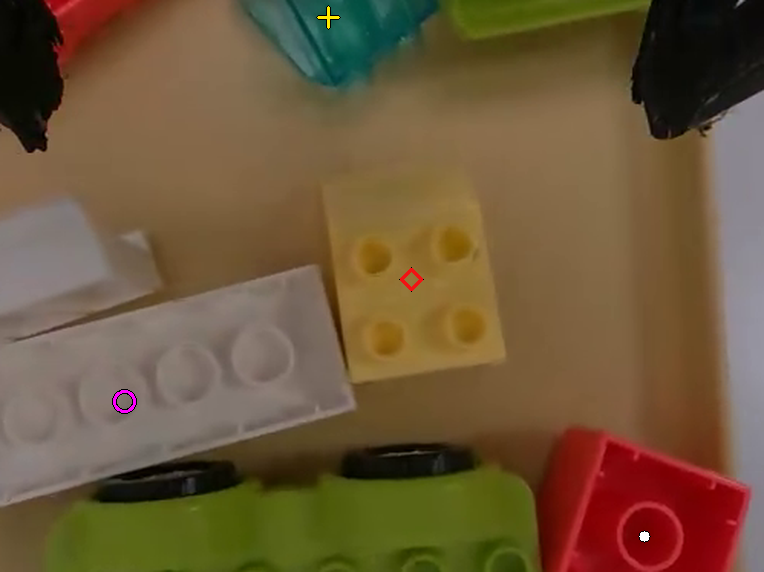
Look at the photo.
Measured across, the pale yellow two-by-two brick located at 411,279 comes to 3.2 centimeters.
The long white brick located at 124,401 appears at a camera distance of 12.6 centimeters.
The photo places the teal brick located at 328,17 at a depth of 14.0 centimeters.
